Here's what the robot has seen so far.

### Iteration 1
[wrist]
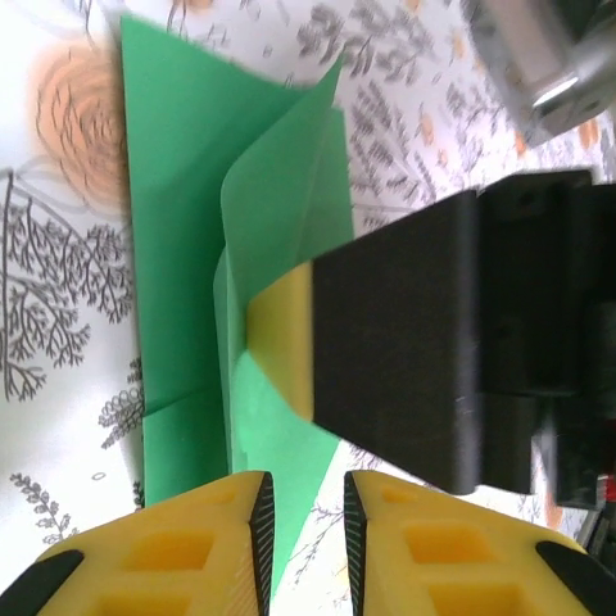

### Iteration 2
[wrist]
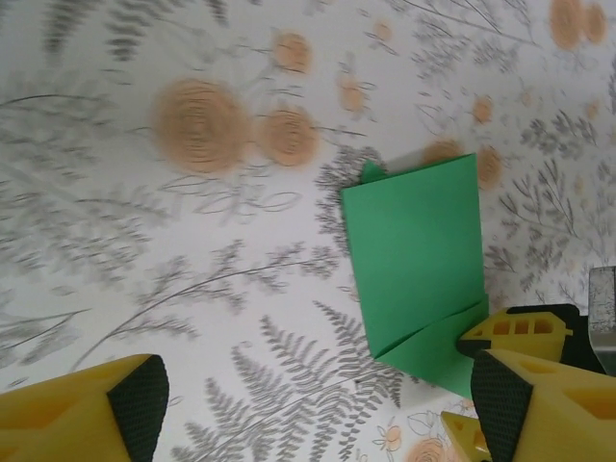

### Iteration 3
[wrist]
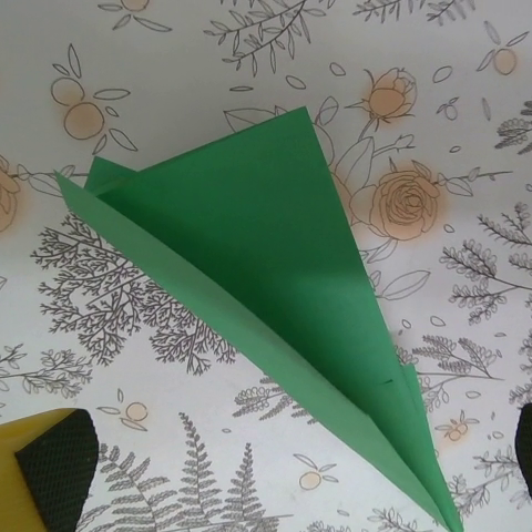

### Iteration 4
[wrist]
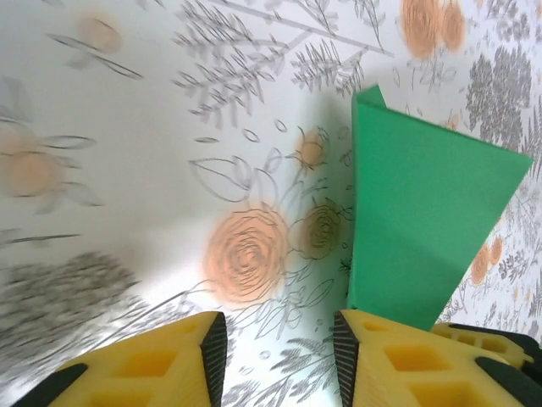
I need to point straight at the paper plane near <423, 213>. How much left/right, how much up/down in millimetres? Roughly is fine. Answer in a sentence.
Depth aside, aligning with the paper plane near <423, 213> needs a move of 63 mm to the right and 6 mm up.
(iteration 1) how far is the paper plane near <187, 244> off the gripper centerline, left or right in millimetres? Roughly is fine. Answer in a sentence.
The side-to-side move that centers the gripper on the paper plane near <187, 244> is 33 mm to the left.
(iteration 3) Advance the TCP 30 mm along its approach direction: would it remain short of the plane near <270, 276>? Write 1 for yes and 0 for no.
1
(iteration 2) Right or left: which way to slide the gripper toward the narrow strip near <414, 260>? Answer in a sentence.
With the gripper as reference, the narrow strip near <414, 260> sits to the right.
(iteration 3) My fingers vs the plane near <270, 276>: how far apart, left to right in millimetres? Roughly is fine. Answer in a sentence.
The lateral move that lines the hand up with the plane near <270, 276> is 11 mm to the left.
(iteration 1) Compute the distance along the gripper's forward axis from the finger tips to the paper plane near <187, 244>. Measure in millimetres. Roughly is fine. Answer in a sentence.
The approach depth from the fingertips to the paper plane near <187, 244> is about 61 mm.
